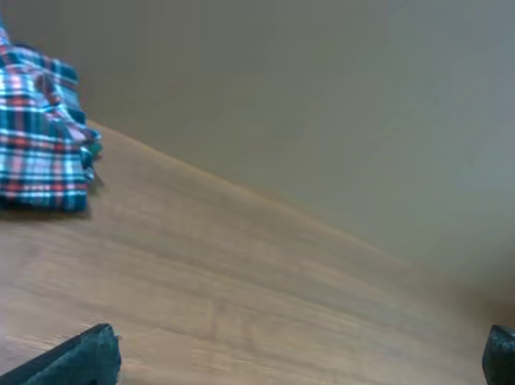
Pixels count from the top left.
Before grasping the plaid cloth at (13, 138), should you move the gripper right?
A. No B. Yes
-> A
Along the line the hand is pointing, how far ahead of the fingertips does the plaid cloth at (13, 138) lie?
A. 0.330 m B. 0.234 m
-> B
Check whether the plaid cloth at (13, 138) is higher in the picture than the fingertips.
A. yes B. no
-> A
